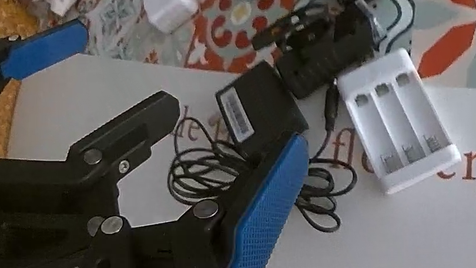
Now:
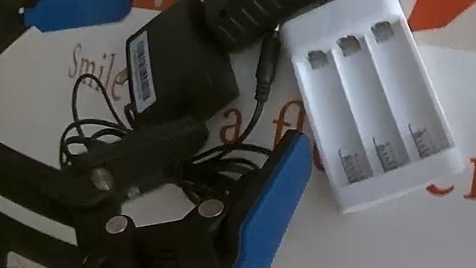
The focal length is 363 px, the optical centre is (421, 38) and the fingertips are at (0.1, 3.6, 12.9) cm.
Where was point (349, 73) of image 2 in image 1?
[383, 107]
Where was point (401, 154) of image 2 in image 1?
[420, 153]
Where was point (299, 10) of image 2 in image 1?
[346, 69]
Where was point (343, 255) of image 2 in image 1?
[385, 225]
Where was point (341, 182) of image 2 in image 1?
[383, 174]
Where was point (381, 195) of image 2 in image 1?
[408, 180]
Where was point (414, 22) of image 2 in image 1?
[421, 72]
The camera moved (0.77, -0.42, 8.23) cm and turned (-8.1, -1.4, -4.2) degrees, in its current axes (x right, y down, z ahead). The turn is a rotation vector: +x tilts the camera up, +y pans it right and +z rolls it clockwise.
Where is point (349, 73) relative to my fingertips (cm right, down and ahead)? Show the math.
Match in image 1: (383, 107)
Lens distortion: small
Without the rotation = (383, 107) rotated by (8.1, 1.4, 4.2) degrees = (389, 52)
Disparity in x = 389 − 349 = 40 px
Pixels from centre = 389 − 421 = -32 px
Depth = (focal length × move right − pixels from centre × move ahead) ÷ disparity = (363 × 0.77 − (-32) × 8.23) ÷ 40 = (279.51 − (-263.36)) ÷ 40 = 542.87 ÷ 40 = 13.6 cm
Right of the camera = (x − centre x) × depth ÷ focal length = (349 − 421) × 13.6 ÷ 363 = -2.7 cm
Down from the camera = (y − centre y) × depth ÷ focal length = (73 − 38) × 13.6 ÷ 363 = 1.3 cm
From the fingertips = (right, down, depth) − fingertips = (-2.7, 1.3, 13.6) − (0.1, 3.6, 12.9) = (-2.8, -2.3, 0.7) cm
Between the fingers? no
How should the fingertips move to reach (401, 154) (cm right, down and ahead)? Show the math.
Match in image 1: (420, 153)
Lens distortion: small
Without the rotation = (420, 153) rotated by (8.1, 1.4, 4.2) degrees = (422, 99)
Disparity in y = 99 − 154 = -55 px
Pixels from centre = 99 − 38 = 61 px
Depth = (focal length × move down − pixels from centre × move ahead) ÷ disparity = (363 × (-0.42) − 61 × 8.23) ÷ (-55) = (-152.46 − 502.03) ÷ (-55) = -654.49 ÷ (-55) = 11.9 cm
Right of the camera = (x − centre x) × depth ÷ focal length = (401 − 421) × 11.9 ÷ 363 = -0.7 cm
Down from the camera = (y − centre y) × depth ÷ focal length = (154 − 38) × 11.9 ÷ 363 = 3.8 cm
From the fingertips = (right, down, depth) − fingertips = (-0.7, 3.8, 11.9) − (0.1, 3.6, 12.9) = (-0.8, 0.2, -1.0) cm
Between the fingers? yes
